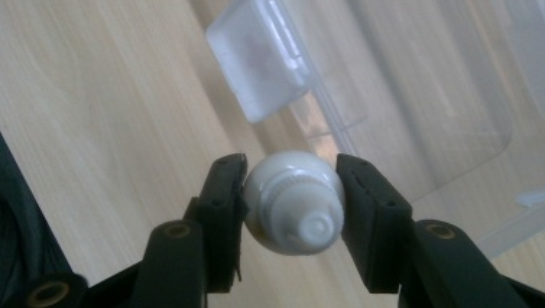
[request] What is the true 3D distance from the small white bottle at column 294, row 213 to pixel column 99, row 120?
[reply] 22.4 centimeters
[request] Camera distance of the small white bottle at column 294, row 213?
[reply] 7.7 centimeters
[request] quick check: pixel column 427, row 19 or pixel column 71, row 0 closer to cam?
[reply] pixel column 71, row 0
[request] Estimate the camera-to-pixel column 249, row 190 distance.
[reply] 9.2 centimeters
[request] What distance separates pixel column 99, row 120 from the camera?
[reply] 24.4 centimeters
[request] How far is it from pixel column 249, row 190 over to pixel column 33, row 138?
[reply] 23.3 centimeters
